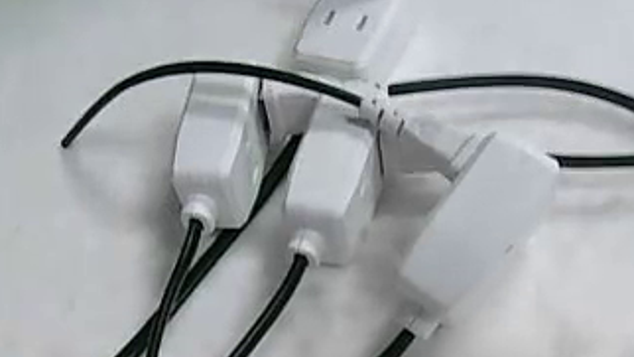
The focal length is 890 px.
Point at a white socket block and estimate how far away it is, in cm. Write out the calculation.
Pixel: (219, 148)
Edge pixels: (215, 228), (224, 78)
Size in pixels = √((224 - 215)² + (228 - 78)²) = 150 px
Actual size ≈ 4.6 cm
Distance from the camera = focal length · actual size / size in pixels = 890 · 4.6 / 150 = 27.3 cm
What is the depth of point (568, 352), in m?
0.234
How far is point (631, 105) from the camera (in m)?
0.265
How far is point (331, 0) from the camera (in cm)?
29.8
